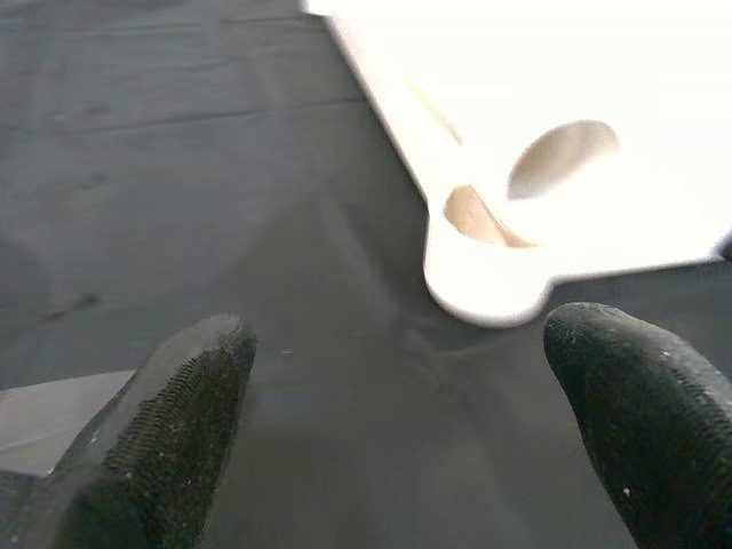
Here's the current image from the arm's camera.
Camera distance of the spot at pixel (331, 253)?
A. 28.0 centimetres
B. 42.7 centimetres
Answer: A
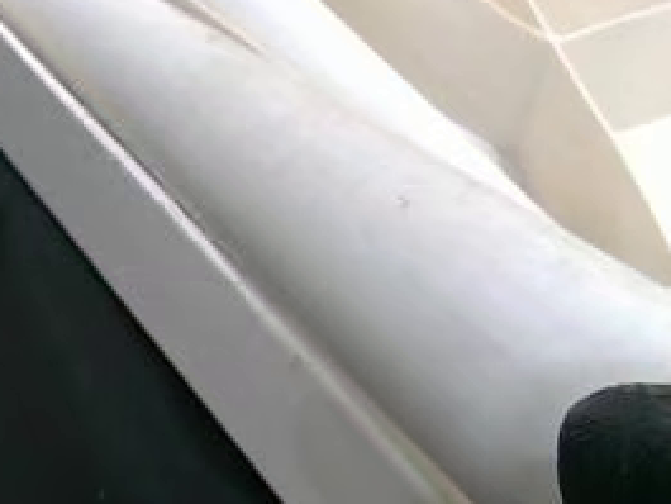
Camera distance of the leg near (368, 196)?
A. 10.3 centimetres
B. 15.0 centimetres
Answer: B
